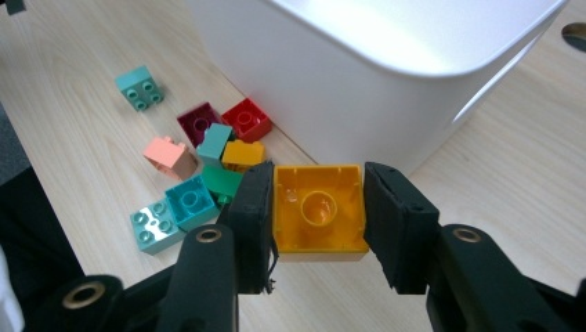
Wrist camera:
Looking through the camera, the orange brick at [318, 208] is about 9.4cm away.
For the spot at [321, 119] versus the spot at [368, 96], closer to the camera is the spot at [368, 96].
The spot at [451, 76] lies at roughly 11.4cm from the camera.
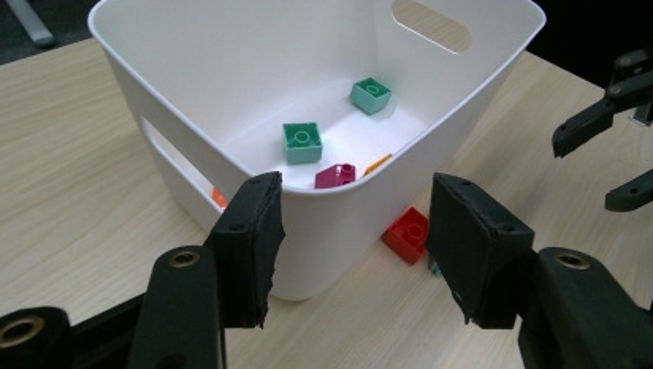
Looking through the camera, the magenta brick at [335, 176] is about 27.5cm away.
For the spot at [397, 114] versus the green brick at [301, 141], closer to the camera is the green brick at [301, 141].
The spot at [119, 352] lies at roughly 6.1cm from the camera.
